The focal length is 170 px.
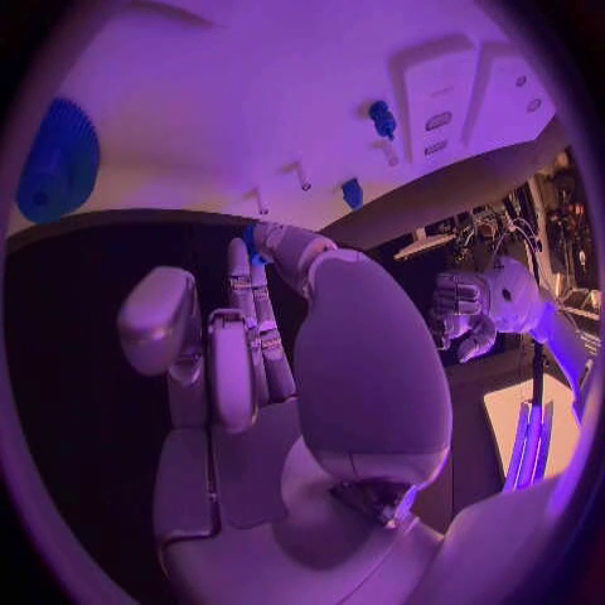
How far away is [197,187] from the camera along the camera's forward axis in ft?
0.331

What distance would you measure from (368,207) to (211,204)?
0.728ft

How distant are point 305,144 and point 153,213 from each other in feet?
0.411

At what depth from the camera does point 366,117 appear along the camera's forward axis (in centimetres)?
8.3

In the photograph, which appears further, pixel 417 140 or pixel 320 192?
pixel 320 192

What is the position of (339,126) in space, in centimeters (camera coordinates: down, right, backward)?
(-9.4, 2.8, -8.9)

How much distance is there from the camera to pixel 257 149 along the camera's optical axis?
0.301 ft

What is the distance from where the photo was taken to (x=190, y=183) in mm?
94

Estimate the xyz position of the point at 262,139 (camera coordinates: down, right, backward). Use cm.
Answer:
(-8.0, -2.2, -8.5)

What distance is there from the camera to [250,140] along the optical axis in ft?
0.273

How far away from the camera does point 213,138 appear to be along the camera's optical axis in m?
0.071

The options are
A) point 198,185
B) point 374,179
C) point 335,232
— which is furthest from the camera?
point 335,232

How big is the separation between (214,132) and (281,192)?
0.085 m

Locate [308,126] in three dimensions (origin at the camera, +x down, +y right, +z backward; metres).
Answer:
(-0.088, 0.006, -0.085)

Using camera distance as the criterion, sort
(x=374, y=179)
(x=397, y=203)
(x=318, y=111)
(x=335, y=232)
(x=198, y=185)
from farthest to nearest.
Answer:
(x=335, y=232), (x=397, y=203), (x=374, y=179), (x=198, y=185), (x=318, y=111)

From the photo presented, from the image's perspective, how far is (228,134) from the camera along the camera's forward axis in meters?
0.073

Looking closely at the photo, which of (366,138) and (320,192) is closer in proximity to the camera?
(366,138)

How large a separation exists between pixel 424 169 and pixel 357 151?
0.107 meters

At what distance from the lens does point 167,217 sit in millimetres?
113

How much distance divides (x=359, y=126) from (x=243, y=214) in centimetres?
12.5

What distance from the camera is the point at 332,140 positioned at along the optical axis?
3.95 inches

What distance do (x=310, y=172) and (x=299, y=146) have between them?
1.27 inches

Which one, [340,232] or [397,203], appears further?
[340,232]
